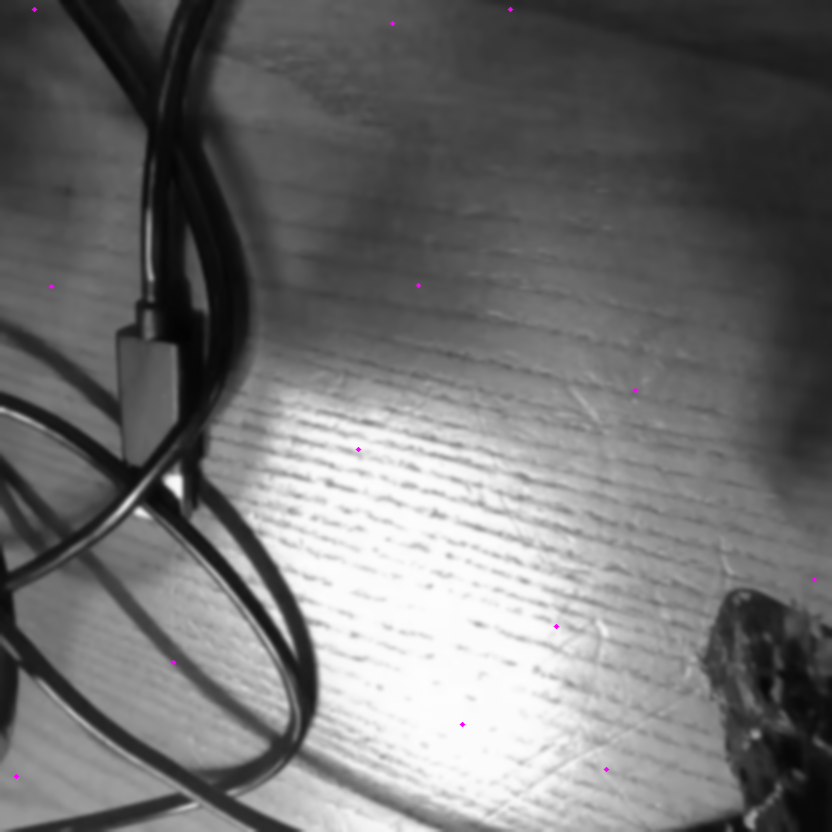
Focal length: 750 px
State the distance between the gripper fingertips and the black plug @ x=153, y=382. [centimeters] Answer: 6.4 centimetres.
